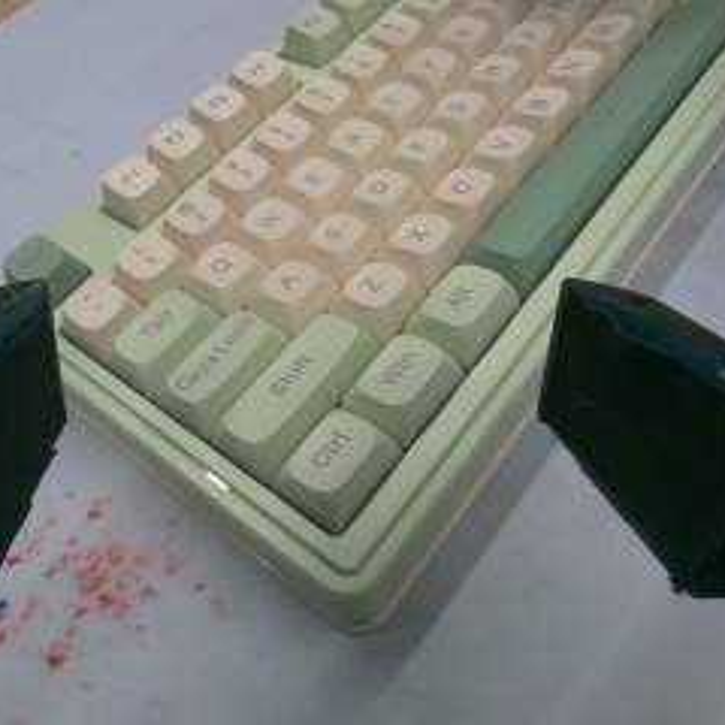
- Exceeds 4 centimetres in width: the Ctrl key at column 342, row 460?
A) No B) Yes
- A
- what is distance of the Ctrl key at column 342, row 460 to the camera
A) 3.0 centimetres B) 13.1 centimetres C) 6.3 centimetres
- B
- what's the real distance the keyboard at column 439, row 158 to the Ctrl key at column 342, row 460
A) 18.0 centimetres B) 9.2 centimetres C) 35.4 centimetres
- B
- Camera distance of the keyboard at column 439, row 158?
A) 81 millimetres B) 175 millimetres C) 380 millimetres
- B
